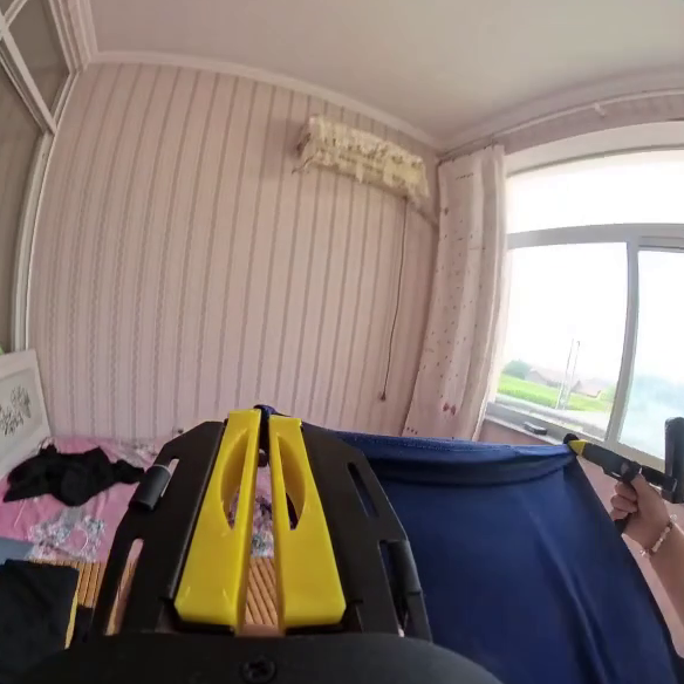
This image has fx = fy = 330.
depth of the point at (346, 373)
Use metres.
2.18 meters
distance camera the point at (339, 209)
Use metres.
2.07 meters
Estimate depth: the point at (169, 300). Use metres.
1.60 meters
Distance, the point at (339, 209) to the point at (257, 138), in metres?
0.66 meters
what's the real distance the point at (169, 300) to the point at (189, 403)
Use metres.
0.59 meters
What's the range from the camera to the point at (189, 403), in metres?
1.69 meters
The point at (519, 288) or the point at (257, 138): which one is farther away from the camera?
The point at (519, 288)
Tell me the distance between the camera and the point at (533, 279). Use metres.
2.14 meters
